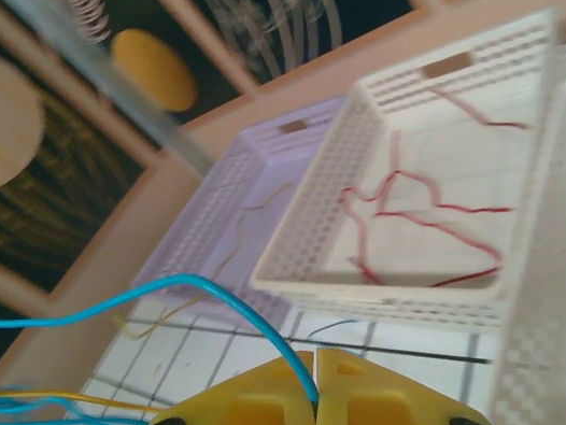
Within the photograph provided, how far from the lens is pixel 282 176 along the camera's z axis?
720 mm

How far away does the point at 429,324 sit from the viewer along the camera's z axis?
0.350 metres

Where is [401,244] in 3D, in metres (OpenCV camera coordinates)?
(0.126, 0.034, 0.442)

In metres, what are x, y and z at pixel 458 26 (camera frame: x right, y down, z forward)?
(0.225, -0.238, 0.530)

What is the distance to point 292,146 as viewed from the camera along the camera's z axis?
28.15 inches

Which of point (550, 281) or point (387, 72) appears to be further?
point (387, 72)

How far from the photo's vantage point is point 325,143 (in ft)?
1.731

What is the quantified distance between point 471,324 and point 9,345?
0.709 m

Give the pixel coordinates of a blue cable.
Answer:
(231,296)

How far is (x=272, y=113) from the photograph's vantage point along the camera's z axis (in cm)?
79.2

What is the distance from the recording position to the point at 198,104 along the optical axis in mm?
856

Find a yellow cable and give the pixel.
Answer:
(57, 394)

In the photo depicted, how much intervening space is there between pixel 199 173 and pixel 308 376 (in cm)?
94.1

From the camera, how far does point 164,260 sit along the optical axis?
651 mm

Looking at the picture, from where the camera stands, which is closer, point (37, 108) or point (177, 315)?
point (177, 315)

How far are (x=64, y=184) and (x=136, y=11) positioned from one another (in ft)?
1.087

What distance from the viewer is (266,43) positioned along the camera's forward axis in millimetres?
675

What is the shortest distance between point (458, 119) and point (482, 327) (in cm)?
29.0

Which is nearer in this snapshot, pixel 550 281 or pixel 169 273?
pixel 550 281
